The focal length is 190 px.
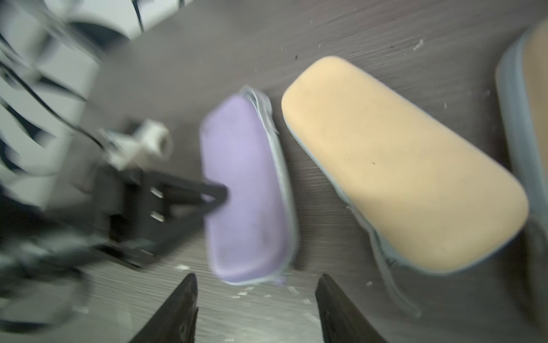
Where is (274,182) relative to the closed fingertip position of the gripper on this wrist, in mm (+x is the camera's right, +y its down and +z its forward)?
(8, -43, 76)

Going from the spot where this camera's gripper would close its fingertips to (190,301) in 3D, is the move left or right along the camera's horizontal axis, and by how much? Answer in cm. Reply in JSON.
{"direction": "left", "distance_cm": 3.3}

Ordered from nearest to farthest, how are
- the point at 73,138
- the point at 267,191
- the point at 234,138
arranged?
the point at 267,191 → the point at 234,138 → the point at 73,138

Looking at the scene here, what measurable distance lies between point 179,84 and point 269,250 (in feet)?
1.181

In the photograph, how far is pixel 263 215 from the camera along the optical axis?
16.3cm

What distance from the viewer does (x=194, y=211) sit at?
170mm

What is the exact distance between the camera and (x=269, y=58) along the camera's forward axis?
0.911ft

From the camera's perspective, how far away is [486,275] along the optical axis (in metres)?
0.120

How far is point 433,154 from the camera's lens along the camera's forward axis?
4.55 inches

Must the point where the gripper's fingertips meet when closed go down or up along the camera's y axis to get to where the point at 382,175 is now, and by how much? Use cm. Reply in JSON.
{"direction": "up", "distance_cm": 4.9}

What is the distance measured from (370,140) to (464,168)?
5.0 cm

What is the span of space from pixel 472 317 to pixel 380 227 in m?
0.072

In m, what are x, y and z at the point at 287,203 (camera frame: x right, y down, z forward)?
(0.020, 0.024, 0.165)

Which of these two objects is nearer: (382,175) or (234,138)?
(382,175)

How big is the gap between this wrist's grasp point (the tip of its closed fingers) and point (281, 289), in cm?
9.8

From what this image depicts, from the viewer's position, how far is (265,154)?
18.3cm

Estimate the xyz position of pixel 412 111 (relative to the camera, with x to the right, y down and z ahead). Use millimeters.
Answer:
(99, -38, 128)

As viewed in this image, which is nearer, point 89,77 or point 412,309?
point 412,309

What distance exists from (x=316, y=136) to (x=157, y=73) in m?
0.455

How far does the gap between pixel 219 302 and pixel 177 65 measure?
42.1cm

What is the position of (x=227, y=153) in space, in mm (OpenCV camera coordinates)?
(-39, -19, 205)

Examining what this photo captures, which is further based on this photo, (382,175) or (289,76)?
(289,76)

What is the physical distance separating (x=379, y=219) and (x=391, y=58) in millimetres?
158

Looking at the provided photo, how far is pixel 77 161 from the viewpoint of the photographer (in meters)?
0.522

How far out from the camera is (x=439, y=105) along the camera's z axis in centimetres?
16.0

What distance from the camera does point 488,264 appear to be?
0.121 meters

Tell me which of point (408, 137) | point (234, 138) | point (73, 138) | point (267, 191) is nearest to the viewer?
point (408, 137)
